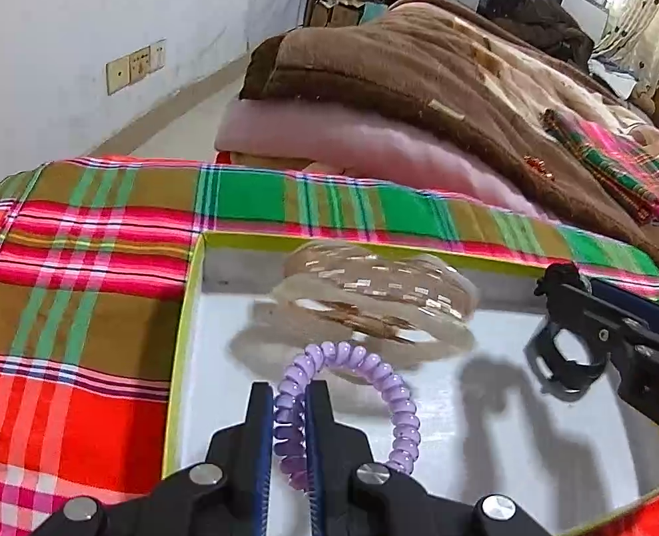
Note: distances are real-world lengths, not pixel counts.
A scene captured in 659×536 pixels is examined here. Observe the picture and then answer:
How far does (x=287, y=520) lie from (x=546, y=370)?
170mm

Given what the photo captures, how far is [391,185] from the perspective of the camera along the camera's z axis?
29.5 centimetres

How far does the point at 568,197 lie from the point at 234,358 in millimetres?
449

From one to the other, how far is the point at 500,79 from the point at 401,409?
775 millimetres

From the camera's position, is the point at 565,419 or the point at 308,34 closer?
the point at 565,419

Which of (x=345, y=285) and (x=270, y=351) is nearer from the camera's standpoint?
(x=345, y=285)

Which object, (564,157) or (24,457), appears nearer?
(24,457)

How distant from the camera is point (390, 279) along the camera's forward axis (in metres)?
0.169

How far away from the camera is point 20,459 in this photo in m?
0.115

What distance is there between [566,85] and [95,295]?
3.839 ft

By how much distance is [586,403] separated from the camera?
207 millimetres

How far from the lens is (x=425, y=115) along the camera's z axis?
0.390 m

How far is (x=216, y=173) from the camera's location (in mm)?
260

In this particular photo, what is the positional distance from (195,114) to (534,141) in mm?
1117

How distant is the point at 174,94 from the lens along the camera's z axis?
1166 millimetres

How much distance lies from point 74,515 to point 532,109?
2.824 feet

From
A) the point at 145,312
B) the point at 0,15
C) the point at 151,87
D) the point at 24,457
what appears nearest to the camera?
the point at 24,457

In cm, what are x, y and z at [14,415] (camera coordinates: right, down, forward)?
(-13.1, 6.1, 12.6)

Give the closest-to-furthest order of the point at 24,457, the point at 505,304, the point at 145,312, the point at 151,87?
the point at 24,457 → the point at 145,312 → the point at 505,304 → the point at 151,87

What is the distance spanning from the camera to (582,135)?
2.056 ft

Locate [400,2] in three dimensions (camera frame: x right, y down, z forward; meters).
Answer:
(0.299, -1.017, 1.321)

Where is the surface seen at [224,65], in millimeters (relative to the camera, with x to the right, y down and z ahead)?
(-386, -789, 1407)

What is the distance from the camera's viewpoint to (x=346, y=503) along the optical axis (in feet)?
0.224
